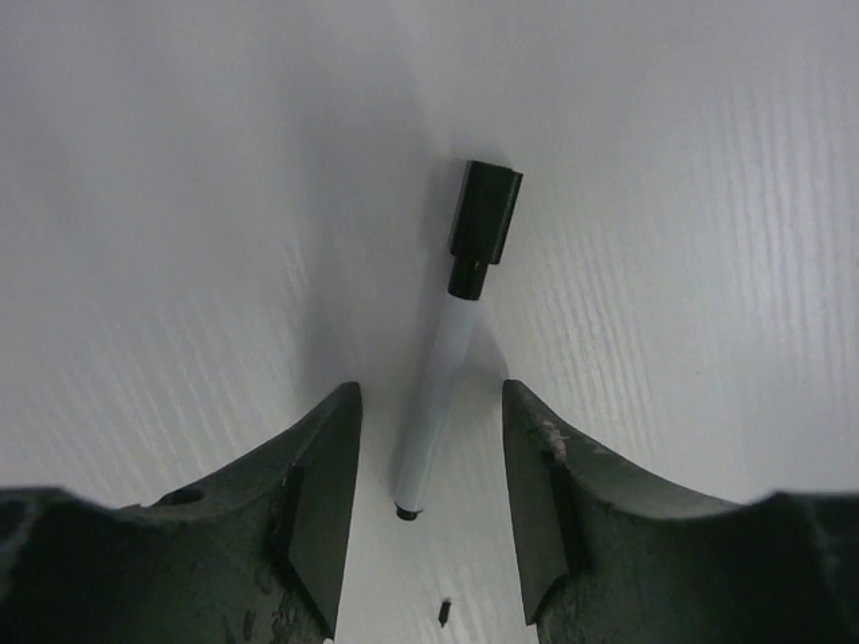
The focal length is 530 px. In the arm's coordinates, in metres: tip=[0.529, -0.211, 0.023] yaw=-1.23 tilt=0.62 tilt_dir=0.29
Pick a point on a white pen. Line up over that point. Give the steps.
White pen: pixel (490, 187)
Spot straight below the gripper: (429, 388)
Offset right in the image: about 0.014 m
Offset up in the image: about 0.055 m
Image right, in the arm's axes = (cos(yaw), sin(yaw)) = (cos(-1.23), sin(-1.23)) = (0.334, -0.942)
Image up, in the arm's axes = (-sin(yaw), cos(yaw)) = (0.942, 0.334)
Move = offset right * image right + offset up * image up = 0.014 * (0.334, -0.942) + 0.055 * (0.942, 0.334) = (0.056, 0.005) m
Goal = tip + move = (0.529, -0.211) + (0.056, 0.005) = (0.585, -0.206) m
Distance to move = sqrt(0.056^2 + 0.005^2) = 0.056 m
Lined up before moving (within 0.02 m)? 0.056 >= 0.02, so no
